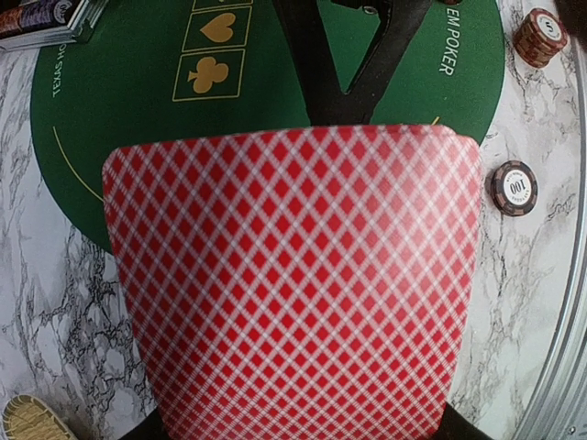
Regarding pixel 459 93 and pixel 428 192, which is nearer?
pixel 428 192

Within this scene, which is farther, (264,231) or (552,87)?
(552,87)

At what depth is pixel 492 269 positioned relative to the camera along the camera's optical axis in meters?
0.194

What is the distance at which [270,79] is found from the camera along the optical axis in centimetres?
20.7

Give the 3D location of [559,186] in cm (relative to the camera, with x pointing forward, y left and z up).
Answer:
(18.8, -21.1, 3.2)

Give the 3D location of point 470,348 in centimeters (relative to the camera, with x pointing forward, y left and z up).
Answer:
(19.5, -12.8, -9.2)

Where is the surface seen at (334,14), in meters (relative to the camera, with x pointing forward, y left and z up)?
(0.203, -0.028, 0.167)

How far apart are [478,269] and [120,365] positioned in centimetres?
29.9

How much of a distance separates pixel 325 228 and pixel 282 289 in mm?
12

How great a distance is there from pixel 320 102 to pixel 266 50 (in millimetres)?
153

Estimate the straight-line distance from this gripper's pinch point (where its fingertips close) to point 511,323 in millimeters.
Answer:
191

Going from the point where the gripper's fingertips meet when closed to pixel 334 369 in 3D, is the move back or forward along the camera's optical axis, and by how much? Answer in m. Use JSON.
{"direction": "back", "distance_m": 0.041}

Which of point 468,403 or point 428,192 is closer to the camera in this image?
point 428,192

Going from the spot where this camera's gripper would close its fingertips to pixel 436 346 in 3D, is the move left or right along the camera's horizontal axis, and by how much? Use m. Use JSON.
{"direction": "right", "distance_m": 0.025}

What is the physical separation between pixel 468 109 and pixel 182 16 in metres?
0.248

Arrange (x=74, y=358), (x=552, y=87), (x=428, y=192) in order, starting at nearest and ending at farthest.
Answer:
(x=428, y=192) → (x=552, y=87) → (x=74, y=358)

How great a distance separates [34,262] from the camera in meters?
0.231

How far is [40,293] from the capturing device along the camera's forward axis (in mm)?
230

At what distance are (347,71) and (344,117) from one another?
0.440ft

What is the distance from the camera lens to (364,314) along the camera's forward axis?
4.9cm

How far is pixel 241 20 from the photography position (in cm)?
21.0

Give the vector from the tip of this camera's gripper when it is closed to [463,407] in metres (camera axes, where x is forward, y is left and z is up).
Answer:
(0.102, -0.131, -0.092)

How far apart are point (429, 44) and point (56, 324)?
41.5cm

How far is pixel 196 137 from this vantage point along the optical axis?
0.212 metres

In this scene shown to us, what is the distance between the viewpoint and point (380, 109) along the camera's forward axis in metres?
0.200

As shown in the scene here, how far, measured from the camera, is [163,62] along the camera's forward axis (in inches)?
8.51

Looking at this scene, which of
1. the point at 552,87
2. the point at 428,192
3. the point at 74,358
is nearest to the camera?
the point at 428,192
